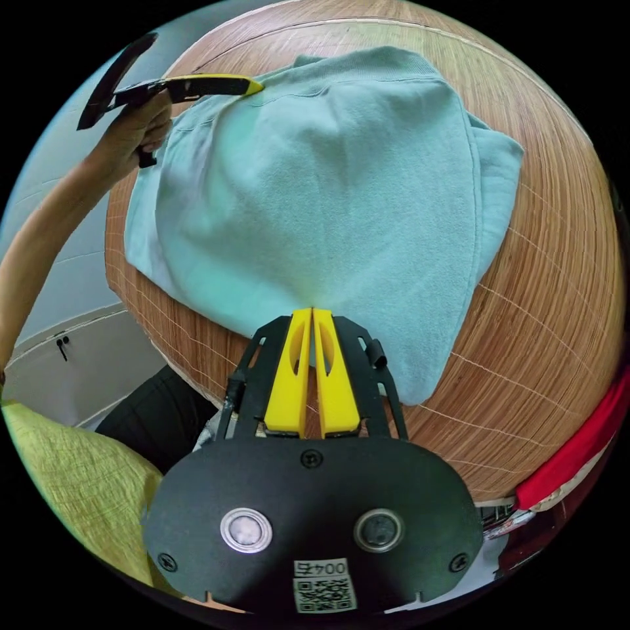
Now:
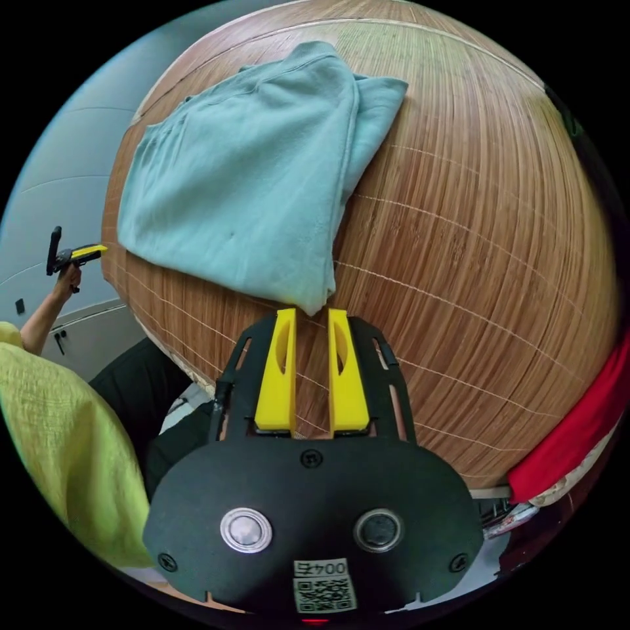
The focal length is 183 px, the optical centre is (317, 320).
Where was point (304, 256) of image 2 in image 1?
[429, 360]
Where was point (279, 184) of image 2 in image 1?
[401, 258]
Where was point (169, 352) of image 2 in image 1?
[202, 391]
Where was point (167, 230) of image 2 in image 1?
[203, 268]
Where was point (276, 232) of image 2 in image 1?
[398, 325]
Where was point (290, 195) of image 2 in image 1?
[419, 281]
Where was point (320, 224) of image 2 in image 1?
[454, 332]
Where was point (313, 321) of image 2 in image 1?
hidden
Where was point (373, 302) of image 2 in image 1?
[462, 383]
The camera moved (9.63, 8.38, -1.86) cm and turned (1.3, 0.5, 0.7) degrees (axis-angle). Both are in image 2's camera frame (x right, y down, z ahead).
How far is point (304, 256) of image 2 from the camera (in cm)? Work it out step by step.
Same point in image 1: (429, 360)
Lens distortion: too large to triangulate
Estimated depth ≈ 14.3 cm
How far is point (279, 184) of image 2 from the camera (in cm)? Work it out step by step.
Same point in image 1: (401, 258)
Lens distortion: too large to triangulate
Estimated depth ≈ 14.3 cm
